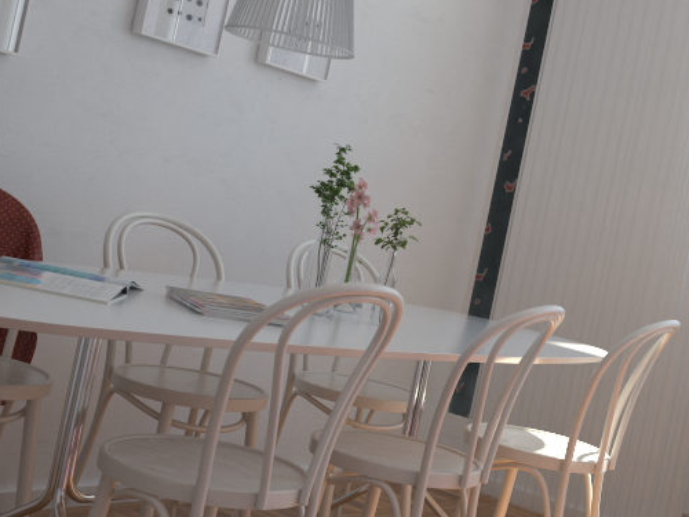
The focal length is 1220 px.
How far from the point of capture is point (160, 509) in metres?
2.19

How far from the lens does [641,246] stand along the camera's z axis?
4592 mm

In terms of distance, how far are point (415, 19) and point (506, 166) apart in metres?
0.85

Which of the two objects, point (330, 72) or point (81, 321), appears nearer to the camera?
point (81, 321)

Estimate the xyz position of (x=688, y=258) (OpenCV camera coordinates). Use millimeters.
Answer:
(1281, 2, 4461)

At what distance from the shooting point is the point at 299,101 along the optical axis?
13.8ft

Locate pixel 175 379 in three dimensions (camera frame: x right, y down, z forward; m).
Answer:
(-0.43, 0.31, 3.25)

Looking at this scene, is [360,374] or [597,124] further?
[597,124]

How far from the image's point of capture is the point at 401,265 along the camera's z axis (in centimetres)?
481

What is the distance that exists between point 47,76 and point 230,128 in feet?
2.32

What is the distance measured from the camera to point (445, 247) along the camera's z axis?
5.01 meters

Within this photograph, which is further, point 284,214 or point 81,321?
point 284,214

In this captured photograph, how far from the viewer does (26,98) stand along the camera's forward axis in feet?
11.2

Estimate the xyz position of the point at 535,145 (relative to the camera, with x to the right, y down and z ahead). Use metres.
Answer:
(0.78, -0.46, 4.96)

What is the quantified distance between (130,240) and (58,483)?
1362 mm

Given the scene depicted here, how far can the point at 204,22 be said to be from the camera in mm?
3773

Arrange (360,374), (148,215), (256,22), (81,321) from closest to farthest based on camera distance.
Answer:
(81,321) → (360,374) → (256,22) → (148,215)

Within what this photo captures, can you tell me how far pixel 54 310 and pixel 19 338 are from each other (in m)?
1.13

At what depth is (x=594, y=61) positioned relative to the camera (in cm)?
480

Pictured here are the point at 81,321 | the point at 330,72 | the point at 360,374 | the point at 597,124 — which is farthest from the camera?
the point at 597,124

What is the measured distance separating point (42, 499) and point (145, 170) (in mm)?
1443

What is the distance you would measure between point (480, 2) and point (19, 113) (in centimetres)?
214

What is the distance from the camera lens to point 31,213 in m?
3.50
